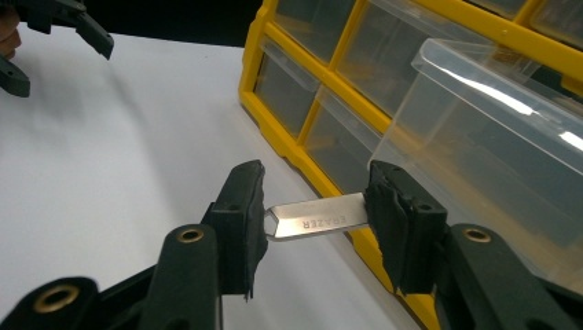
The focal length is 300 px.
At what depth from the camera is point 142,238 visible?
231 mm

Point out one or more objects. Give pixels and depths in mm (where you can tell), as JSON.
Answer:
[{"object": "pulled-out drawer", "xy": [497, 124]}, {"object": "silver usb stick", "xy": [316, 219], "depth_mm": 89}]

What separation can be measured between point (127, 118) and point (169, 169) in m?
0.091

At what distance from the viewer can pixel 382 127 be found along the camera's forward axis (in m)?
0.254

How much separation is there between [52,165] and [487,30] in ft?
1.130

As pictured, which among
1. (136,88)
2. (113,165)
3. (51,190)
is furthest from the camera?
(136,88)

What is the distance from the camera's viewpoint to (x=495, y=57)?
0.184 metres

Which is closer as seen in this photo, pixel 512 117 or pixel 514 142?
pixel 512 117

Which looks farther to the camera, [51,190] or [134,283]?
[51,190]

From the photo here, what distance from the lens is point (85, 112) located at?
0.316 metres

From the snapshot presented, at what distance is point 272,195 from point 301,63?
144 millimetres

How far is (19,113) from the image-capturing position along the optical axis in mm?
285

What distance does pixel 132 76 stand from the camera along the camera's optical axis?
0.395 m

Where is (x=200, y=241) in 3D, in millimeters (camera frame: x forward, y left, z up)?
(65, 20, -17)

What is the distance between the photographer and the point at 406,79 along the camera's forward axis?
0.782 feet

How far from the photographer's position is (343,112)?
0.283 meters

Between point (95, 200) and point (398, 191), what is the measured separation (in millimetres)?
250

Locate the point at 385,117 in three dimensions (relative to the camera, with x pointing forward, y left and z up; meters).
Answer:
(0.254, -0.081, 0.040)
